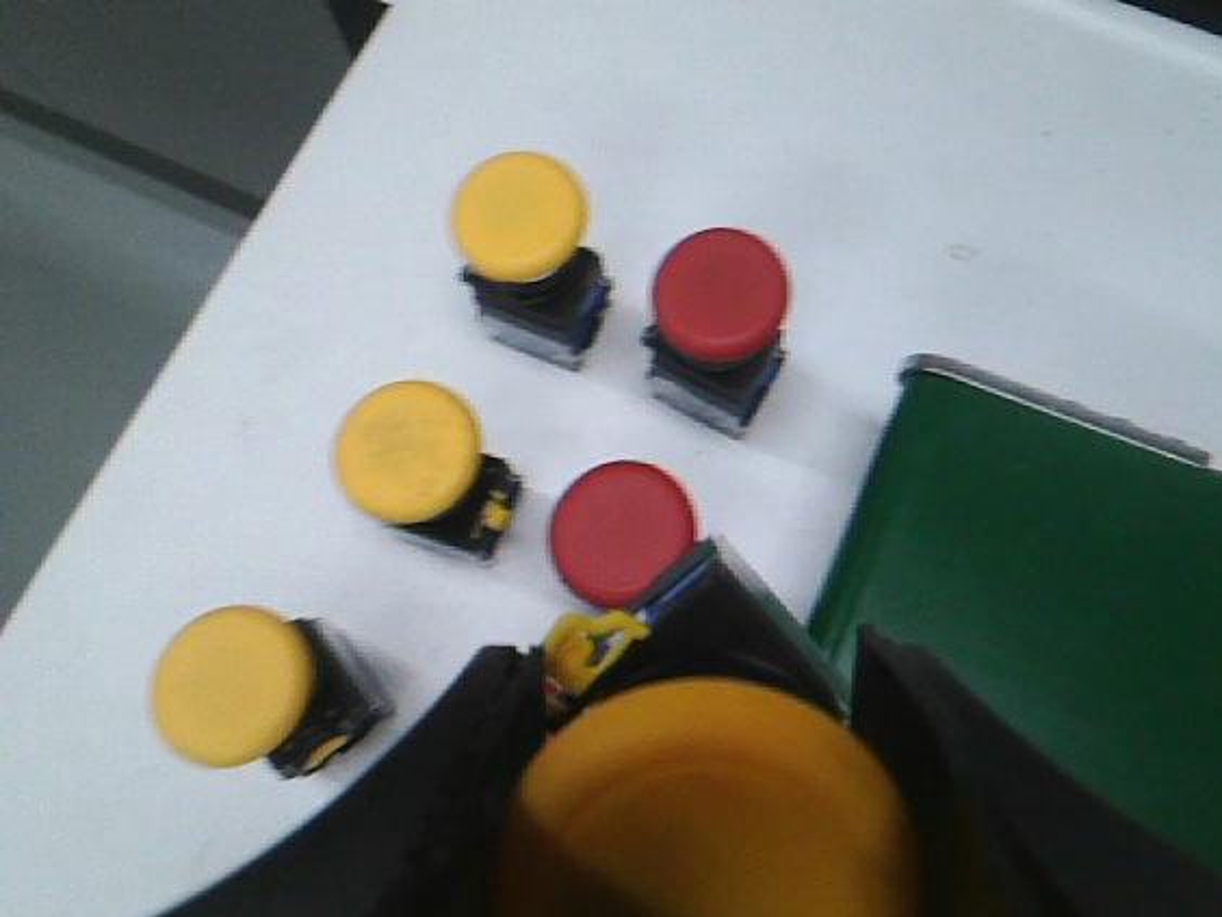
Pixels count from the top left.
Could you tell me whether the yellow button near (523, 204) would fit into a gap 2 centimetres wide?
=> Nope.
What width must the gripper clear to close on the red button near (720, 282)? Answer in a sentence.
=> The red button near (720, 282) is approximately 3.6 centimetres in width.
